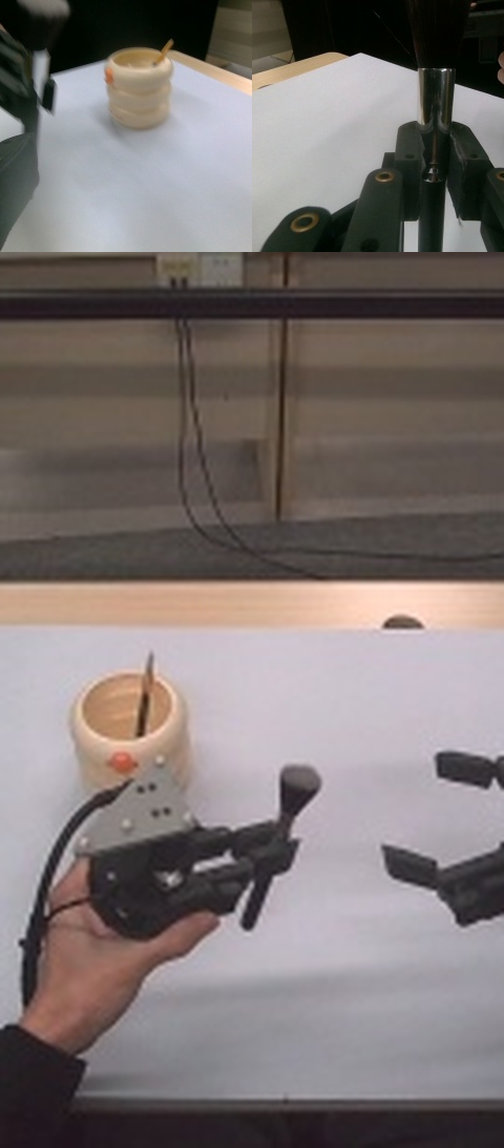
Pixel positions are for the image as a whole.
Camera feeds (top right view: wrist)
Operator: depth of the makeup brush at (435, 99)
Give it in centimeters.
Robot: 8.2
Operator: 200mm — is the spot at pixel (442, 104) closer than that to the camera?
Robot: yes
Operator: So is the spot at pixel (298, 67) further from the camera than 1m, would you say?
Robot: no
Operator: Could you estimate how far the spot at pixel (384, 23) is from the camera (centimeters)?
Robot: 116.8
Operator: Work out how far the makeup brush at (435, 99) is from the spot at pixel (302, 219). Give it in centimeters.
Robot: 5.6
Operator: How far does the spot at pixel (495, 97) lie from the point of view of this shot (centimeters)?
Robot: 45.7
